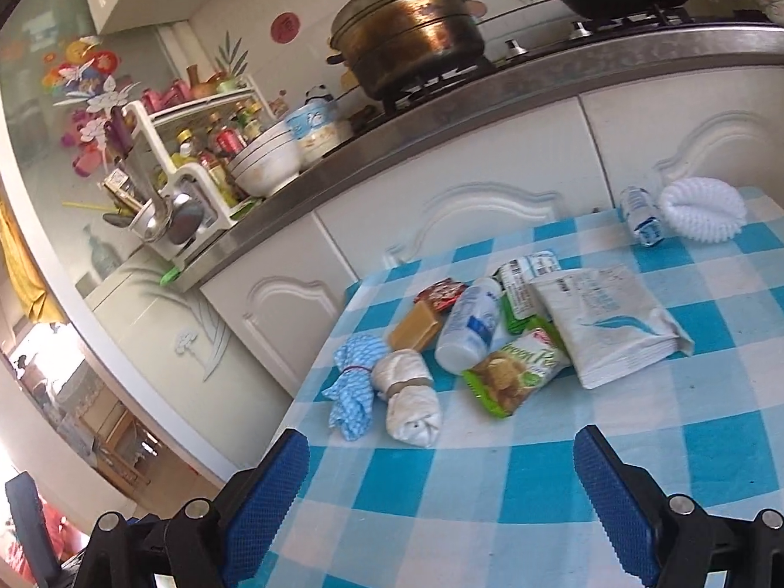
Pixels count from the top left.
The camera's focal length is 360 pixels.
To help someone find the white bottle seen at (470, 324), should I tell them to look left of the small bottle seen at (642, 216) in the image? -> yes
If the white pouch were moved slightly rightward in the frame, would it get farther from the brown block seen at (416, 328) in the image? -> yes
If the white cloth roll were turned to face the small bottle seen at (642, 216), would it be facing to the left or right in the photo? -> right
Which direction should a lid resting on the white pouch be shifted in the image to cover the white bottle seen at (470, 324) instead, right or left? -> left
